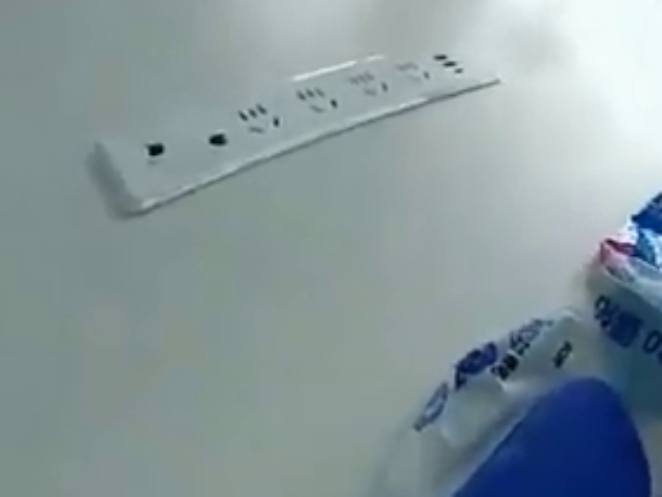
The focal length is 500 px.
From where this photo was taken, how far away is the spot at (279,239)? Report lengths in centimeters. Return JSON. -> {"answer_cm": 22.6}
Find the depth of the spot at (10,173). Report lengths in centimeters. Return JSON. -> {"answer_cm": 22.8}
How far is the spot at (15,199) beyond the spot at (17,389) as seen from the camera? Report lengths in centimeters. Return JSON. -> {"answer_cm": 5.7}
